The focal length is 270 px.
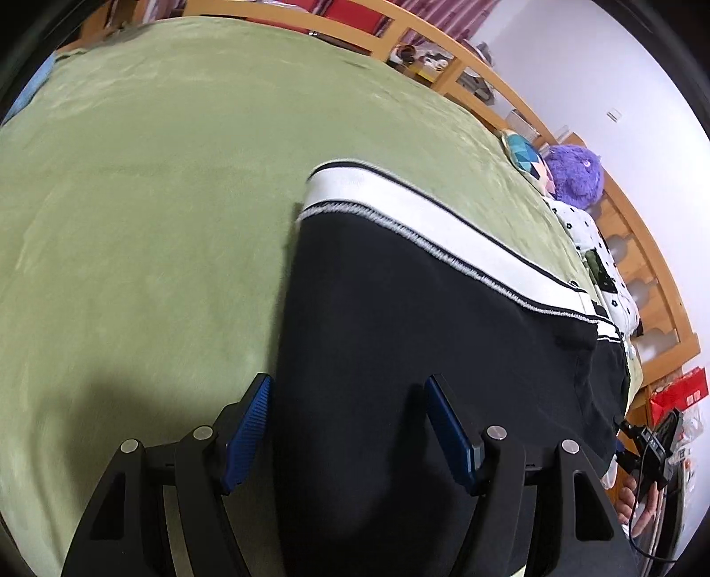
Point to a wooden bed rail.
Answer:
(501, 85)

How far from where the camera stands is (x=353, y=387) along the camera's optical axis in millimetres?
110

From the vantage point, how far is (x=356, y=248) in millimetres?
139

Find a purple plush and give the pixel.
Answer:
(573, 173)

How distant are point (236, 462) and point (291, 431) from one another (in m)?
0.031

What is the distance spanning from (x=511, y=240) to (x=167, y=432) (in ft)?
1.435

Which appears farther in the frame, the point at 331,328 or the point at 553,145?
the point at 553,145

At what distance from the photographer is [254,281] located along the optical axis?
0.133 meters

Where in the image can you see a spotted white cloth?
(604,266)

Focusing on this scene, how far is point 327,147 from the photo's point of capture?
22.8 cm

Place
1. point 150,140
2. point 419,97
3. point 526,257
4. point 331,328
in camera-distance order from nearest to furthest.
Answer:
point 331,328 → point 150,140 → point 526,257 → point 419,97

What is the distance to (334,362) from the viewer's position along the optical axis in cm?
11.1

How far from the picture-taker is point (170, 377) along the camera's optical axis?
94 mm

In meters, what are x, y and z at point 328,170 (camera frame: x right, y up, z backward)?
(-0.014, 0.083, -0.148)

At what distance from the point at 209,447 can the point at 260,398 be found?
0.104ft

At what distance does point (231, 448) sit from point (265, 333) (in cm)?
6.5

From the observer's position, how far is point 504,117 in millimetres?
1349

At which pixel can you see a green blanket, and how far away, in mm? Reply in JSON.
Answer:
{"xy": [155, 231], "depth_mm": 117}

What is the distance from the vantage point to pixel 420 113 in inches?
18.69

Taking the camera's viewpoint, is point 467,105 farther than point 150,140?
Yes

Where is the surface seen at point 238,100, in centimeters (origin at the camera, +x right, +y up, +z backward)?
(-12.0, 22.3, -21.1)
